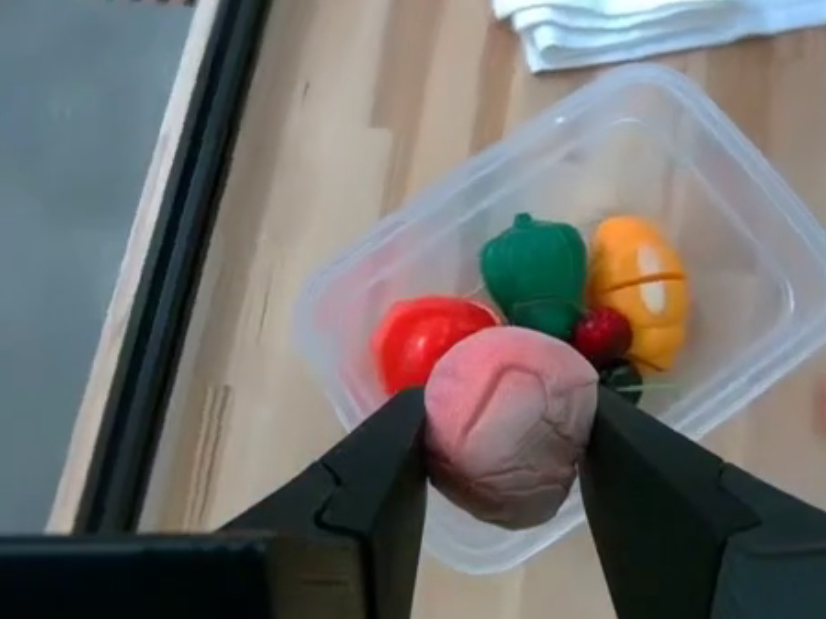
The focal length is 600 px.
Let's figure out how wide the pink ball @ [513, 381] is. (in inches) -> Approximately 1.0 in.
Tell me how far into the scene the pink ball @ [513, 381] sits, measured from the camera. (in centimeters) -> Depth: 9.1 cm.
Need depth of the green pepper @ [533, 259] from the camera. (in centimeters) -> The camera is 25.1 cm from the green pepper @ [533, 259].
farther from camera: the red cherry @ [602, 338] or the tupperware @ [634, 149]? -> That's the tupperware.
